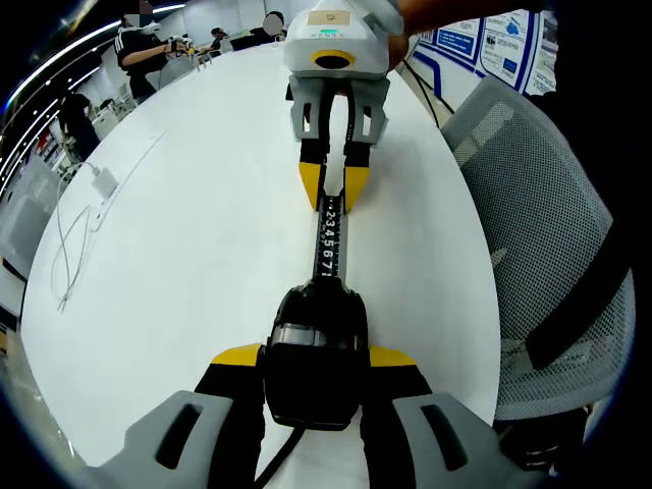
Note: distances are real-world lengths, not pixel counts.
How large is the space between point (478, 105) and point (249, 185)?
37.3 cm

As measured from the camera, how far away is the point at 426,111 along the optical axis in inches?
13.03

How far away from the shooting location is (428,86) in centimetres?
219.4

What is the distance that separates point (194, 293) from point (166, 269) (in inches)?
2.01

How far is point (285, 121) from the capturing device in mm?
305

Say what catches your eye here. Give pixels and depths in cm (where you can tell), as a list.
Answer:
- grey mesh chair (530, 204)
- case (317, 351): 7.5 cm

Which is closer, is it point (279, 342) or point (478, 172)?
point (279, 342)

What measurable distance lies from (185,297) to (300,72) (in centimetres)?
22.3

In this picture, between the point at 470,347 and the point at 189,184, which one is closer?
the point at 470,347

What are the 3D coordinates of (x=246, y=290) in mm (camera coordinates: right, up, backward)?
(-65, -35, -176)

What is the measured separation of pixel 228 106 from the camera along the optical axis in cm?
36.5

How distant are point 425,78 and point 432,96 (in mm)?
547

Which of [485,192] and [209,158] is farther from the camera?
[209,158]

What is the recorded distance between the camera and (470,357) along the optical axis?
14.0 centimetres

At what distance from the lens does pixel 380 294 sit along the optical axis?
17.1 centimetres

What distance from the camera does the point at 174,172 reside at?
263mm

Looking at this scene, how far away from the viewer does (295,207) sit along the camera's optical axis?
8.53 inches

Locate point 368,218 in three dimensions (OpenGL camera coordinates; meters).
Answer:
(0.047, 0.031, -0.208)
